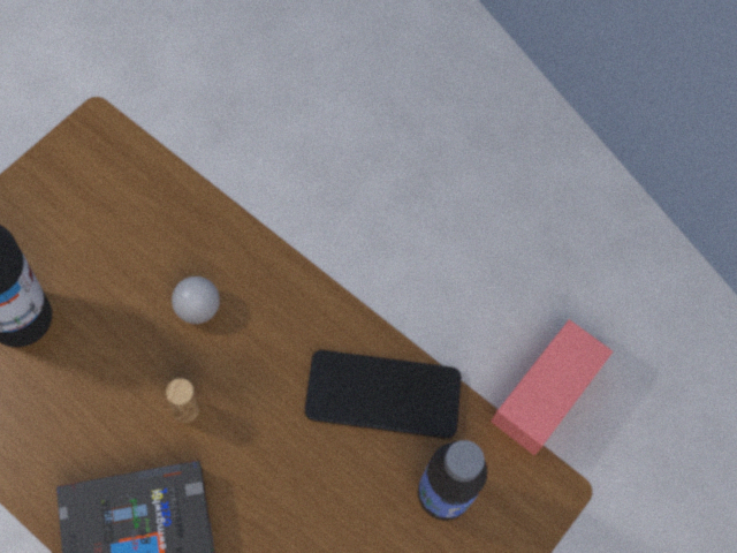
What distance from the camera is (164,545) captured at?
0.86m

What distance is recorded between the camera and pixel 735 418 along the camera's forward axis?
0.97m

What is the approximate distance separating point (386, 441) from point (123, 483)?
23.5 centimetres

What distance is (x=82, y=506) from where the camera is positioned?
2.839ft

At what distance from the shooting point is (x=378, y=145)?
1068mm

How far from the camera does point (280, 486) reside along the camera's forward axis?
91.5cm

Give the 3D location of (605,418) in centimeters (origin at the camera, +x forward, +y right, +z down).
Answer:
(96.2, 22.0, 13.2)

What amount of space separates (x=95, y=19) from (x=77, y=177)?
19.7cm

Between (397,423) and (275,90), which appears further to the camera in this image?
(275,90)

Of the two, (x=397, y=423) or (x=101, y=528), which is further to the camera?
(x=397, y=423)

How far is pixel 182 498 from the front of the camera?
0.87 metres

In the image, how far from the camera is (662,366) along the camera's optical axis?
0.99 metres

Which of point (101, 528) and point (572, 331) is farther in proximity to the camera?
point (572, 331)

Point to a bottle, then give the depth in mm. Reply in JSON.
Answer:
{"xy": [453, 479], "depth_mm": 821}

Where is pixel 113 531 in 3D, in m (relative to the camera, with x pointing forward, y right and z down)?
(0.858, -0.213, 0.213)

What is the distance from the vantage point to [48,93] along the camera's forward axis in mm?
1067

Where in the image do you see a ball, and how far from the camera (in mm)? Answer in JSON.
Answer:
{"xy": [196, 300], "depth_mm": 937}

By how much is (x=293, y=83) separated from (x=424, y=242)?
0.749 ft

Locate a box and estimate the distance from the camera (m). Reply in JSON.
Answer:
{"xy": [552, 387], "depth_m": 0.933}

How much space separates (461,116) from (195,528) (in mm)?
504
